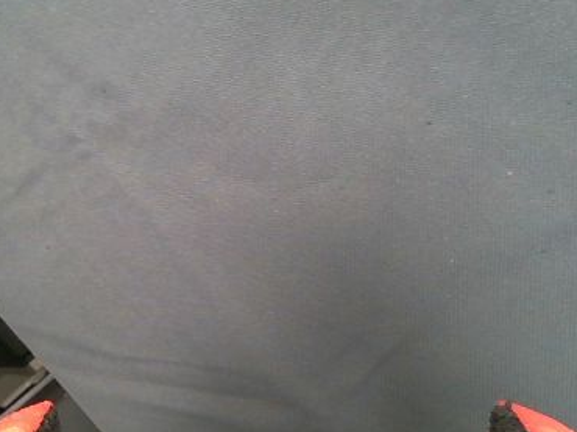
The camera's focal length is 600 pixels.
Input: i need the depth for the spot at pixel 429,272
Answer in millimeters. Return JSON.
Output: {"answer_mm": 190}
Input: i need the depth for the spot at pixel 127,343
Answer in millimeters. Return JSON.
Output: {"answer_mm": 200}
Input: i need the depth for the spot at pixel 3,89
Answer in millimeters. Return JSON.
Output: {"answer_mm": 190}
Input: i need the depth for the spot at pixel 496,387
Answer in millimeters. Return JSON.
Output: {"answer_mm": 193}
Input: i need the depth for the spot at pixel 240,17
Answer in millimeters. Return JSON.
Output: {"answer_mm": 183}
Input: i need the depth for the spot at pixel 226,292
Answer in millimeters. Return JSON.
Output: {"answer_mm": 195}
